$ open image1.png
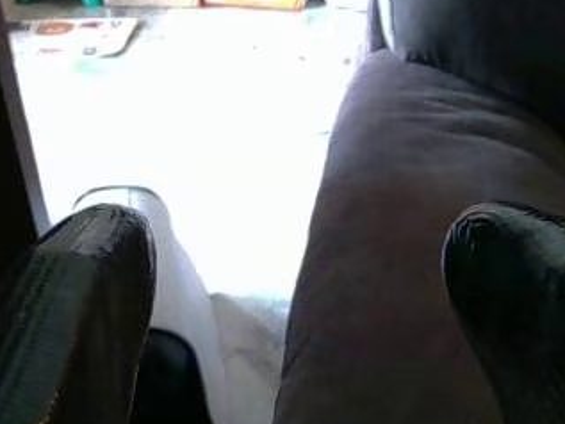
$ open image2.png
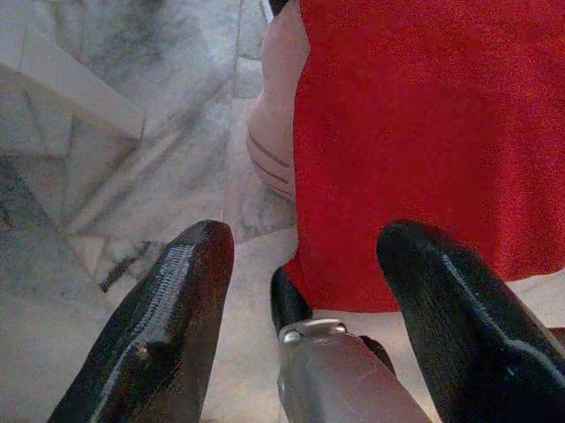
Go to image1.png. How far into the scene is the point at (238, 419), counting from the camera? 1087 millimetres
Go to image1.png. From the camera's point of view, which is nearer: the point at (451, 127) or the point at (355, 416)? The point at (355, 416)
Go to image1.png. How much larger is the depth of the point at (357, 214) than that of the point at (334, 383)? 143 millimetres
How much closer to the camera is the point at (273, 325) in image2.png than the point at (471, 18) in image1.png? 114 millimetres
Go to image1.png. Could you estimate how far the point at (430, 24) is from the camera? 766 millimetres
